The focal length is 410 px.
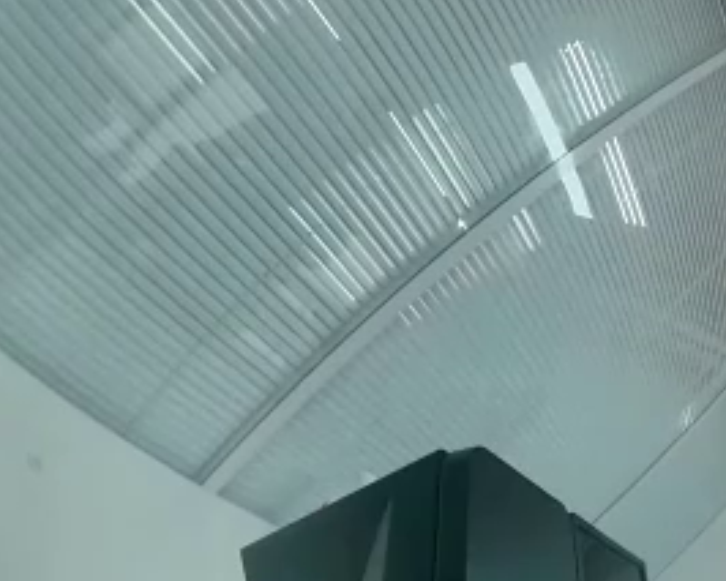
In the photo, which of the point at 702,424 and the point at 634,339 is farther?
the point at 702,424

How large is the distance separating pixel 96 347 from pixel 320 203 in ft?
1.341

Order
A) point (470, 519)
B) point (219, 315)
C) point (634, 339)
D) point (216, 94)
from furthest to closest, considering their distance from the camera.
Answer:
point (634, 339)
point (219, 315)
point (216, 94)
point (470, 519)

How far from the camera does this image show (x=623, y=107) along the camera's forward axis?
74.1 centimetres

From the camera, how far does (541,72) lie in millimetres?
690

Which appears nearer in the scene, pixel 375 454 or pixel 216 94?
pixel 216 94

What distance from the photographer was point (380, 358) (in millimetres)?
766

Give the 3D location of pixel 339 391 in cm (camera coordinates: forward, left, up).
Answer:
(76.0, 4.7, -18.3)

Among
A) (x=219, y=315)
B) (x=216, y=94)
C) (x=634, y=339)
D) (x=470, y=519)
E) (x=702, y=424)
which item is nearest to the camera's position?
(x=470, y=519)

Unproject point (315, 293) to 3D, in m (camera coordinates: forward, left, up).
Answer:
(0.705, 0.078, -0.004)

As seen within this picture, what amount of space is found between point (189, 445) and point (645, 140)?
110.2cm

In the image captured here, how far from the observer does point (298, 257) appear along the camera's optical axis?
0.685m

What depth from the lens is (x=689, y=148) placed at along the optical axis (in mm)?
819

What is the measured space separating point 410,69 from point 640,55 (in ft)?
1.626

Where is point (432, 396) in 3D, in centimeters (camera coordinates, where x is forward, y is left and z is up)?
(81.0, -13.7, -21.3)

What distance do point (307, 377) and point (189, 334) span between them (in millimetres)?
200

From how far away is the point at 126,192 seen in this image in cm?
59.6

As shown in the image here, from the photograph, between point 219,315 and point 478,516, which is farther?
point 219,315

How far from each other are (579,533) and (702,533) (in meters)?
2.455

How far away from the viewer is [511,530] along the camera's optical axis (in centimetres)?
8.6

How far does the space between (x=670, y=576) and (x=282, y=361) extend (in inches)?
86.91

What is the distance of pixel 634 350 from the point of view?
0.926 m

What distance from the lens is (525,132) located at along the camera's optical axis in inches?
28.12
